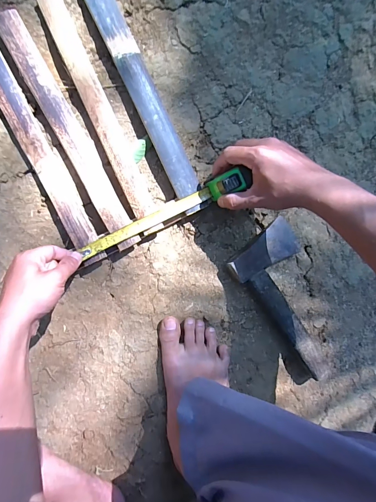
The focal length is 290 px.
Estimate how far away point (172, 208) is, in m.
0.41
